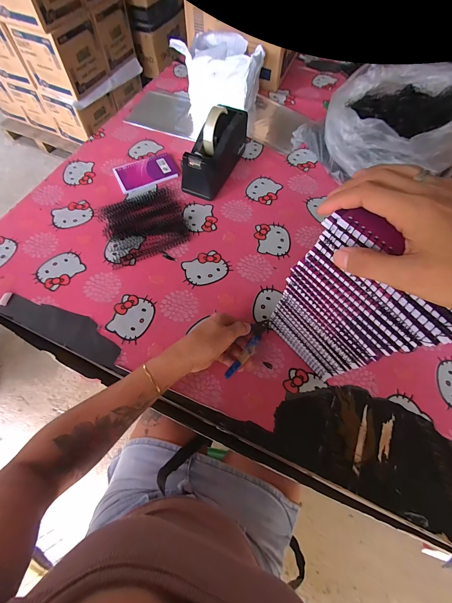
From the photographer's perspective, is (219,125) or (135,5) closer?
(219,125)

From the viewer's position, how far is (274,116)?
0.886 meters

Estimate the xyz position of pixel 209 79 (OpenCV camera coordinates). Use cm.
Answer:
(-4.2, -57.1, 69.5)

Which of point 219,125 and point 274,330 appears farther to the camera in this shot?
point 219,125

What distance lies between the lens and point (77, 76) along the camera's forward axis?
5.287ft

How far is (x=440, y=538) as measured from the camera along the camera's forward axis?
34.3 cm

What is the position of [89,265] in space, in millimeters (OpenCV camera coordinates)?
(-264, -69, 521)

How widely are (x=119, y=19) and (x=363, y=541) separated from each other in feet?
10.250

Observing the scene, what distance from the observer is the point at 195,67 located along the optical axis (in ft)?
2.259

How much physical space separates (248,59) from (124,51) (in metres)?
1.822

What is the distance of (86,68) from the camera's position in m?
1.642

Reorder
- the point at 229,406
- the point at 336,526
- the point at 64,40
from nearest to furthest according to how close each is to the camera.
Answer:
1. the point at 229,406
2. the point at 336,526
3. the point at 64,40

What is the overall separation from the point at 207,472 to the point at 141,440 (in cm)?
15.2

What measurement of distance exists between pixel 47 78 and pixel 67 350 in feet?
6.824

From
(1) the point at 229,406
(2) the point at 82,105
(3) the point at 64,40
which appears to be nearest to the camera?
(1) the point at 229,406

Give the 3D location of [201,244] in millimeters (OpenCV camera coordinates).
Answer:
(-49, -117, 550)

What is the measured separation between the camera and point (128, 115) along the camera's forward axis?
2.509 feet

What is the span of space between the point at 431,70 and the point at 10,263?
3.351 feet

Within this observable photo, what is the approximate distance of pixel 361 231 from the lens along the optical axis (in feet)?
0.686

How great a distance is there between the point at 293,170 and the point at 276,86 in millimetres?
349

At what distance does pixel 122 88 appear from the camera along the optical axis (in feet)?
6.322

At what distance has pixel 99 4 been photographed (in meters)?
1.586
